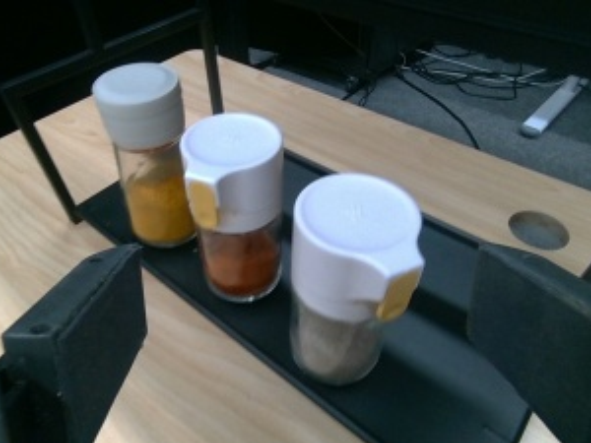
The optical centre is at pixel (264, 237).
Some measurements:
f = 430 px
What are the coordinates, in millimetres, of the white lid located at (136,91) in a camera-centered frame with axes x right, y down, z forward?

(-82, -94, 273)

